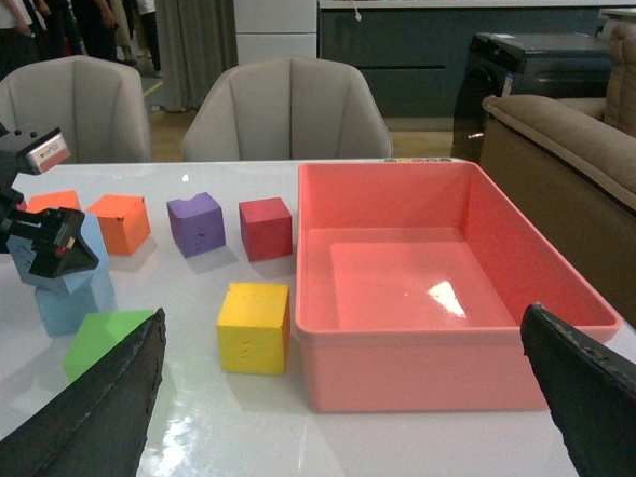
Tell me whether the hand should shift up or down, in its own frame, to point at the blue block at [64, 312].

down

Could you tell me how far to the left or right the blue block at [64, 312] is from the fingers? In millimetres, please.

left by 244 mm

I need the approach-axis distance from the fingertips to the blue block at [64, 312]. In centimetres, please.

about 26.0 cm

